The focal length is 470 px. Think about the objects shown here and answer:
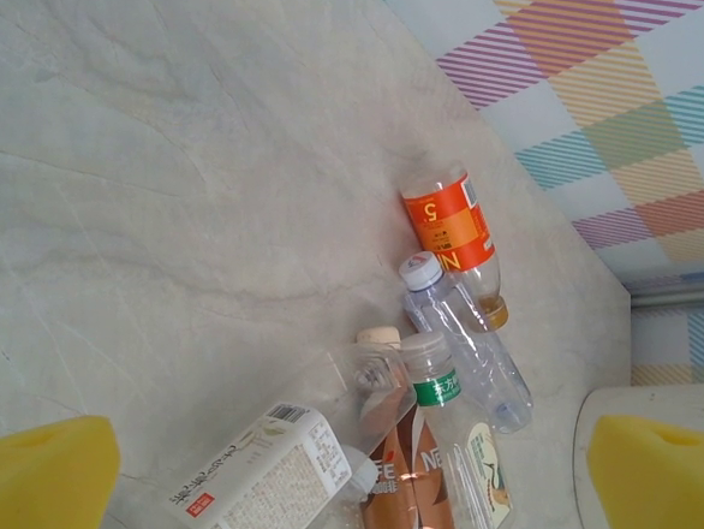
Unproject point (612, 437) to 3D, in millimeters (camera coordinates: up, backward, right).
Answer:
(-32, -86, 48)

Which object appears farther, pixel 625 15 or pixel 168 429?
pixel 625 15

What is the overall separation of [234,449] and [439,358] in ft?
0.57

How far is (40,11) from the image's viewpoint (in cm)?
24.6

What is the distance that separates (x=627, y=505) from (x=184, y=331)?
24.0 centimetres

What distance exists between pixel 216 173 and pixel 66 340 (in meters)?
0.13

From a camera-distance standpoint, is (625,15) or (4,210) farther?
(625,15)

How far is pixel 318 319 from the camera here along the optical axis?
1.122 feet

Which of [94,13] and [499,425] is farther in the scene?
[499,425]

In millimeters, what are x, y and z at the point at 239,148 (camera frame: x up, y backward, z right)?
(79, -319, -76)

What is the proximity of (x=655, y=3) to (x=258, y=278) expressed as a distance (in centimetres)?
42.9

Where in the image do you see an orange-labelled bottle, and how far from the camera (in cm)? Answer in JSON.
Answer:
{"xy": [454, 226], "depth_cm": 39.1}

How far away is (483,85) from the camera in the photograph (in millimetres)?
542

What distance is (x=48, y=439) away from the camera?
0.08 metres

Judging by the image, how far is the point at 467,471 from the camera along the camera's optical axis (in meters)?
0.34

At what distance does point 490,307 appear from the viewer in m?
0.43

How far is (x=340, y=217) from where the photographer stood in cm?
37.5

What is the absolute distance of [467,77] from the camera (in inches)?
21.12

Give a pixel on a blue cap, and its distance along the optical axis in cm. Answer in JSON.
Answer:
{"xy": [422, 271], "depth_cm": 37.3}
